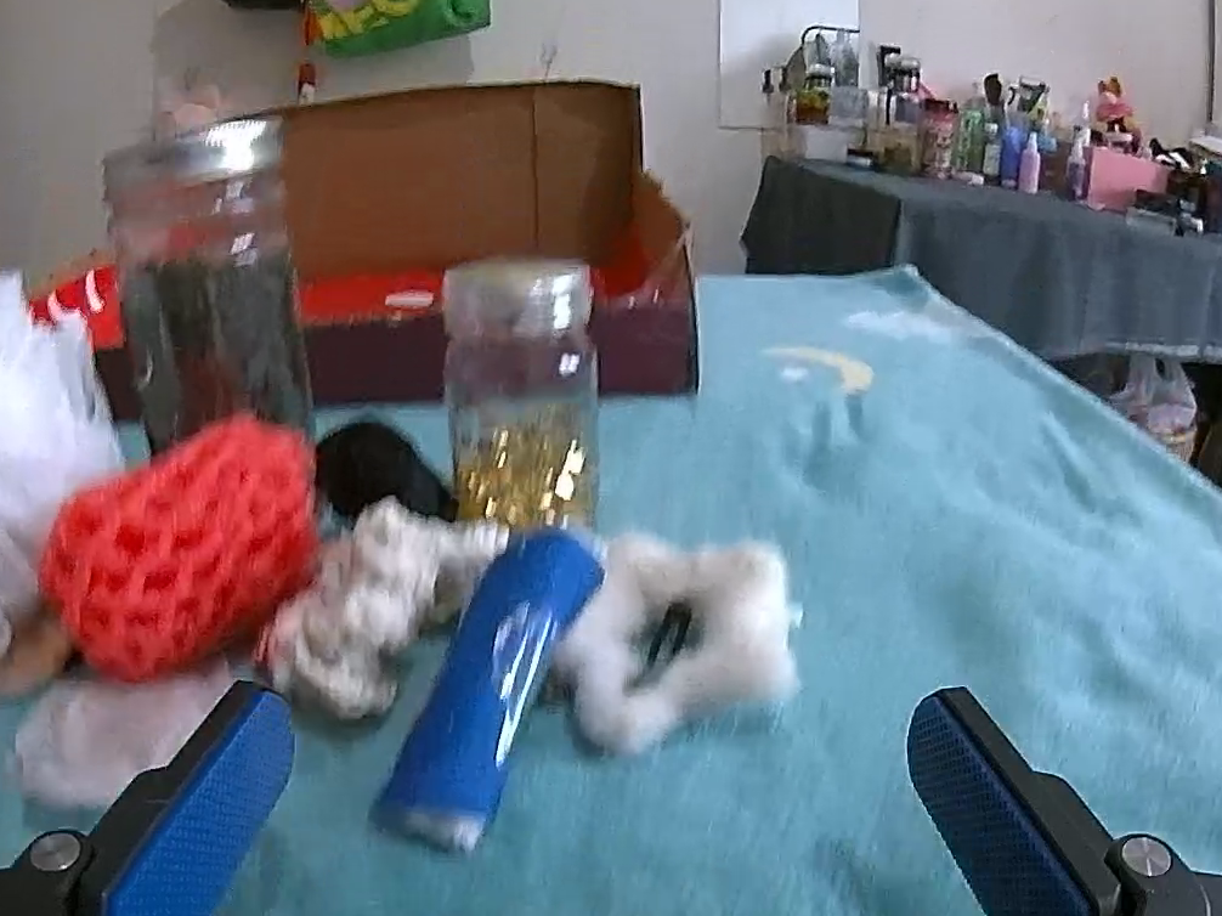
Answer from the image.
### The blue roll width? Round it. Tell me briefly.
Approximately 2 cm.

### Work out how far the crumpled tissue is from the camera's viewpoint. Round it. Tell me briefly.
Looks like 13 cm.

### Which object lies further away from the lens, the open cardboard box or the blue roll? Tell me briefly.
I'd go with the open cardboard box.

